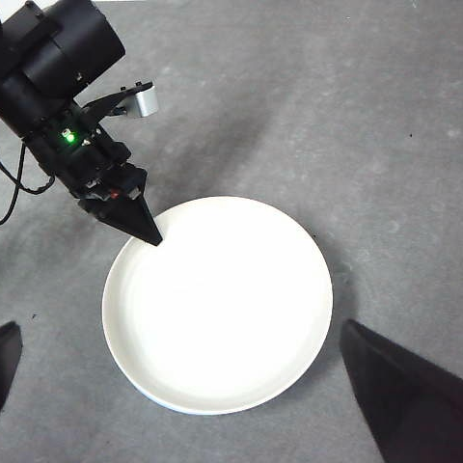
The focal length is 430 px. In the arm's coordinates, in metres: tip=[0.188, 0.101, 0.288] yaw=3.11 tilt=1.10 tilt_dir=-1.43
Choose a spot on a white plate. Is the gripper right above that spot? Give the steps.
White plate: at (216, 313)
Where the gripper would land: below the image
Error right in the image ≈ -0.047 m
Error up in the image ≈ 0.147 m
Image right, in the arm's axes = (cos(yaw), sin(yaw)) = (cos(3.11), sin(3.11)) = (-1.000, 0.032)
Image up, in the arm's axes = (-sin(yaw), cos(yaw)) = (-0.032, -1.000)
Move = error right * image right + error up * image up = -0.047 * (-1.000, 0.032) + 0.147 * (-0.032, -1.000) = (0.042, -0.149) m
Goal = tip + move = (0.188, 0.101) + (0.042, -0.149) = (0.230, -0.048) m
Length of the move = sqrt(0.042^2 + (-0.149)^2) = 0.155 m
Lined up (within 0.02 m)? 0.155 >= 0.02, so no
